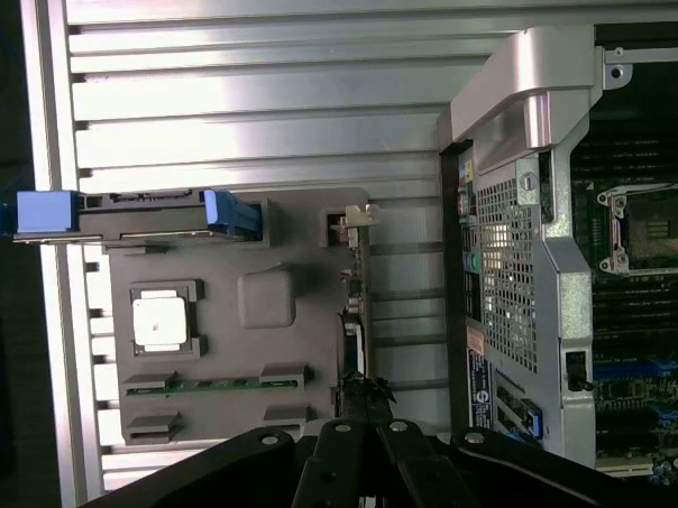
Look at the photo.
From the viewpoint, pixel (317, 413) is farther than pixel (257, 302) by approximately 14.2 centimetres.
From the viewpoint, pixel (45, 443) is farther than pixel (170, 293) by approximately 90.0 centimetres.
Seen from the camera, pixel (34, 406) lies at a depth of 125.6 centimetres.
